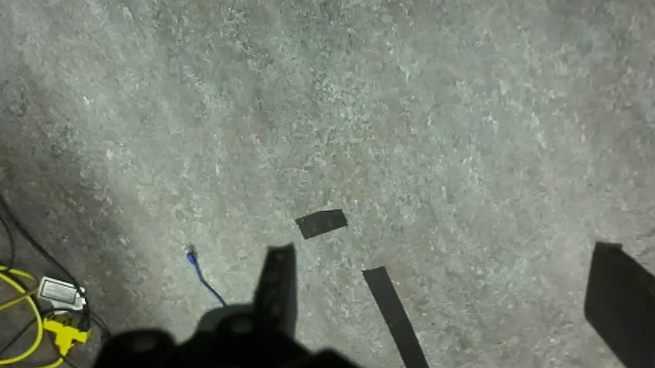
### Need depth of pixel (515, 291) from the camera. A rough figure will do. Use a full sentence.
The estimated depth of pixel (515, 291) from the camera is 1120 millimetres.

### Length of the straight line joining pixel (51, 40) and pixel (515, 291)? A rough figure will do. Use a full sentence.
The estimated distance from pixel (515, 291) to pixel (51, 40) is 1031 millimetres.

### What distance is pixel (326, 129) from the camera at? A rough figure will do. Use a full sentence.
The estimated depth of pixel (326, 129) from the camera is 1049 millimetres.

